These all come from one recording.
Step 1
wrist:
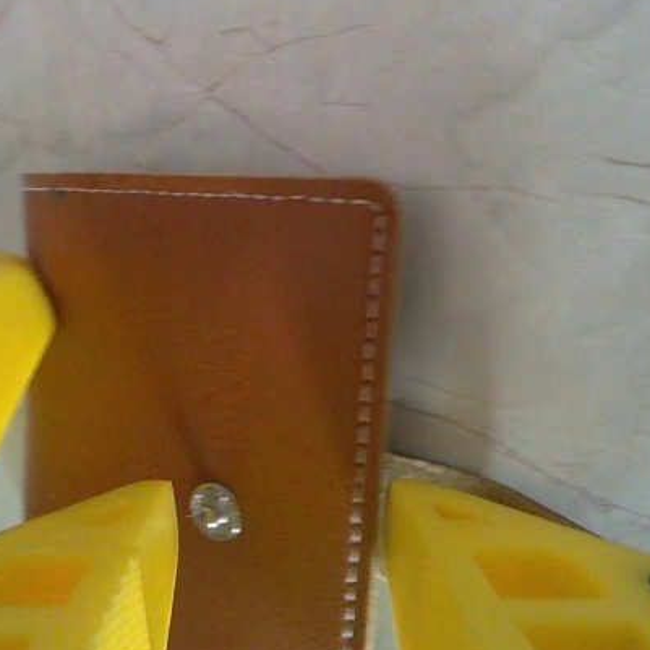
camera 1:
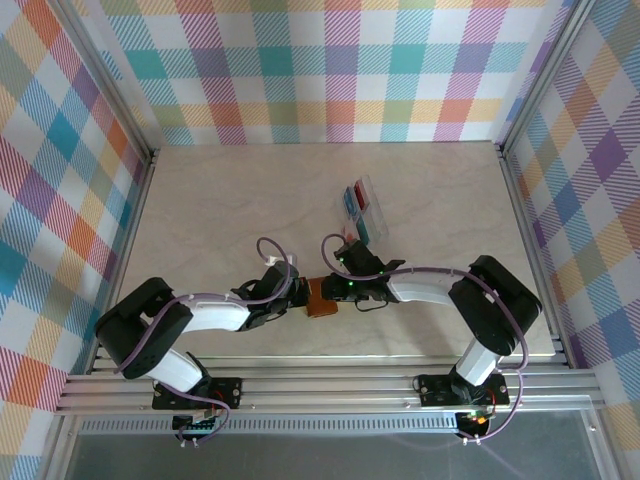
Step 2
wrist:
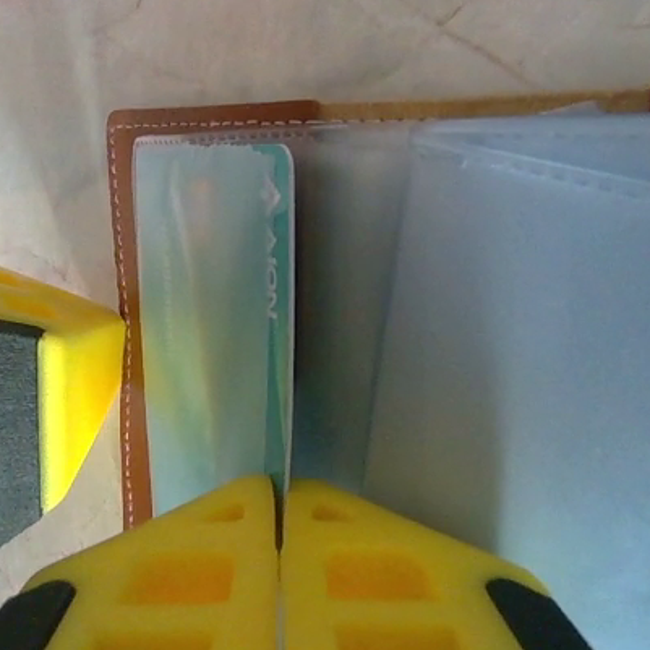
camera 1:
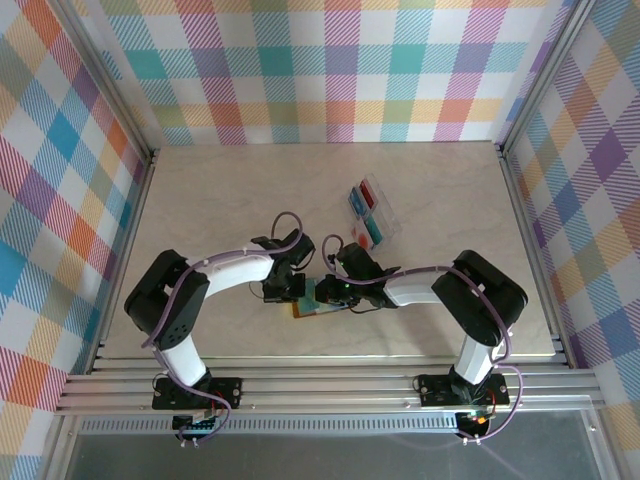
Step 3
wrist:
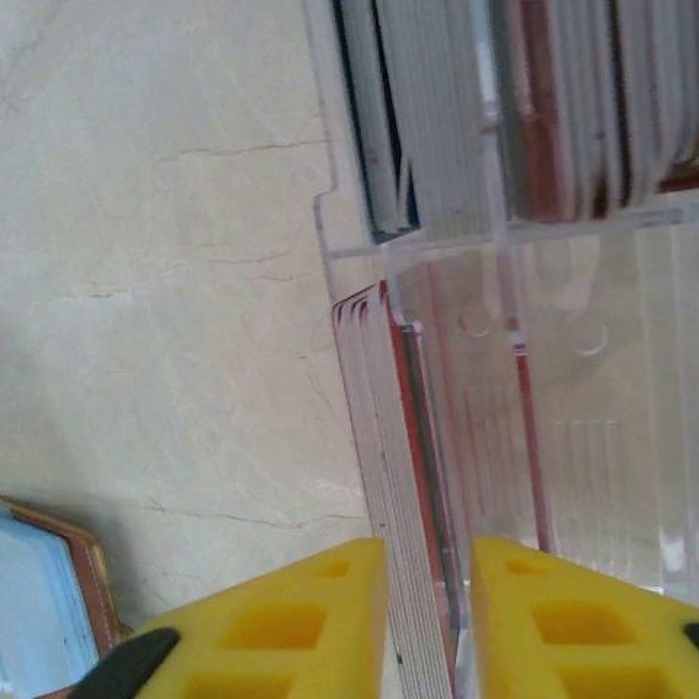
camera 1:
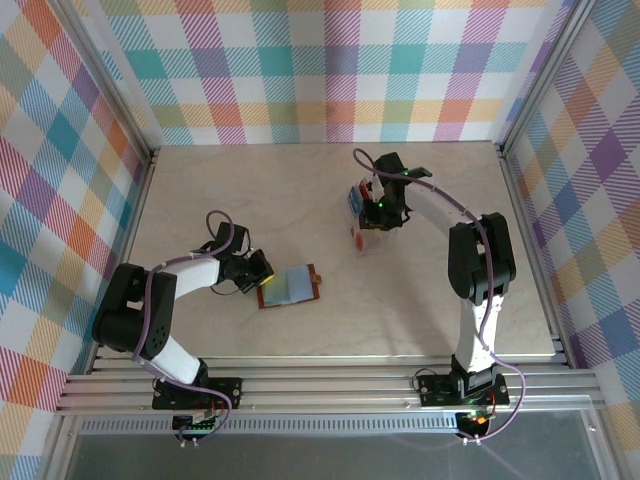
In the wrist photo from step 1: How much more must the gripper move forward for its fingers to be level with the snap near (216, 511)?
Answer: 0.8 centimetres
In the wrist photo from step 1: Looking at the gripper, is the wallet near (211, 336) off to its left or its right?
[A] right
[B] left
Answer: B
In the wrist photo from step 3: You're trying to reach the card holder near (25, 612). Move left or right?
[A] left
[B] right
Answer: A
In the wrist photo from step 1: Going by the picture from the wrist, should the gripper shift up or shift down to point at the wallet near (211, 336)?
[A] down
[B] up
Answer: B
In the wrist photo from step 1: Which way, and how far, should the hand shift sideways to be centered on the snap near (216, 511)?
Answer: left by 1.0 centimetres
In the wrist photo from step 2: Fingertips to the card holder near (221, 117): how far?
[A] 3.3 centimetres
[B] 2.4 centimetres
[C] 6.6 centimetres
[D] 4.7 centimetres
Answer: C
